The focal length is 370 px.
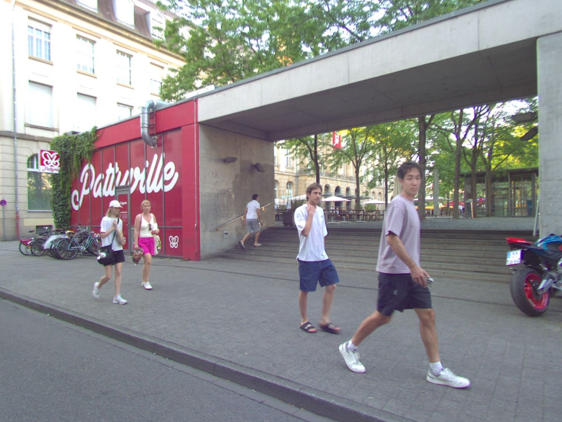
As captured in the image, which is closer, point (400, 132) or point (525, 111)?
point (525, 111)

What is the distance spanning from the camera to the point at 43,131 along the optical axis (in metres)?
25.8

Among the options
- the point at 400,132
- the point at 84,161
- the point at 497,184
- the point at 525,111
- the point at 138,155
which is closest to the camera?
the point at 525,111

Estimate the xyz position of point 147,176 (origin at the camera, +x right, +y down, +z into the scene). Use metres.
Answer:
(-4.78, -1.20, 12.80)

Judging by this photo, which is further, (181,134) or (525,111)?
(181,134)

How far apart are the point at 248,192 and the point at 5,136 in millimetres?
20901

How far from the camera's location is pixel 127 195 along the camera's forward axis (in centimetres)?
1362

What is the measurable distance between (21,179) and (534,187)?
44.2 m

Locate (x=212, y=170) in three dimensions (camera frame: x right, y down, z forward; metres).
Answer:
(-2.22, -1.25, 11.62)

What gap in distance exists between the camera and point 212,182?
38.1ft

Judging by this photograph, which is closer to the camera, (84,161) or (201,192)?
(201,192)

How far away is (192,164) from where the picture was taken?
11310 mm

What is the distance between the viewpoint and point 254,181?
44.0 ft

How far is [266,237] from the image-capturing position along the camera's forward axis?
13133 mm

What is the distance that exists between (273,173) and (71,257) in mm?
8062

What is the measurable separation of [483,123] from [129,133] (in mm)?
20987

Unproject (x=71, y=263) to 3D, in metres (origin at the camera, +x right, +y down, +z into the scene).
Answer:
(-7.07, 1.70, 11.83)

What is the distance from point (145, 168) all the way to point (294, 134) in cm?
553

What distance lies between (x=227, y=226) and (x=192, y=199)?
1.53 metres

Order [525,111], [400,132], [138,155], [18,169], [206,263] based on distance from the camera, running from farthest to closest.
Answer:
[400,132]
[18,169]
[138,155]
[206,263]
[525,111]

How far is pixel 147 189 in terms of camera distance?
1280 cm

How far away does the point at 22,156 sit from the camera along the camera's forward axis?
80.6 ft

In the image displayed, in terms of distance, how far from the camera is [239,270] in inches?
359
